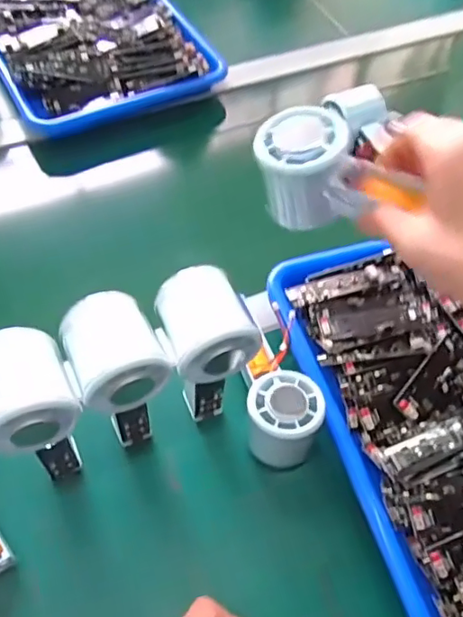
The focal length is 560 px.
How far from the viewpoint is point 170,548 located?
41.0 centimetres

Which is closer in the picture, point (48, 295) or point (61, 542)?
point (61, 542)

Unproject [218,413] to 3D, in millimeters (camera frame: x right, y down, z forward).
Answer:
(-11, 90, 465)

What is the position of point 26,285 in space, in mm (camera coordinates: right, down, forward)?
(-485, -52, 1308)

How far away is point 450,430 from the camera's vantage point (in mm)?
422

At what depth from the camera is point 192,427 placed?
45.9 cm

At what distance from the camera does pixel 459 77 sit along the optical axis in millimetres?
1221

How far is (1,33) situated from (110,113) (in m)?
0.168

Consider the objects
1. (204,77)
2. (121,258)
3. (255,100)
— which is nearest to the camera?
(204,77)

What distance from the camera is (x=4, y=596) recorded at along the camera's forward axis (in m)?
0.378

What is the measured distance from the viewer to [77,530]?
0.407 m

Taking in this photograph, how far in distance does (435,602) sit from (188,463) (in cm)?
20.4

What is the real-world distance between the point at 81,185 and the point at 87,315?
3.516ft

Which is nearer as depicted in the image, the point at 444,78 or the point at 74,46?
the point at 74,46

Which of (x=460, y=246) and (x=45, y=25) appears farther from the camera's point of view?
(x=45, y=25)

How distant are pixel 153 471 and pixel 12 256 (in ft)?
3.227

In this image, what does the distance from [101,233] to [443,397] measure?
1.107 m

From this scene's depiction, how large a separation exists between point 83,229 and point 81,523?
3.475ft

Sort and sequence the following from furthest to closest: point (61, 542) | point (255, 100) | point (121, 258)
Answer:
point (121, 258)
point (255, 100)
point (61, 542)

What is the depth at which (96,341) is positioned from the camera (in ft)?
1.144

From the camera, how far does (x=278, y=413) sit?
0.406 meters

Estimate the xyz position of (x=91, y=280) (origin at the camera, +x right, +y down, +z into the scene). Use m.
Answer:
(-0.351, -0.068, 1.393)

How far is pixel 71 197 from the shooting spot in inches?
53.65
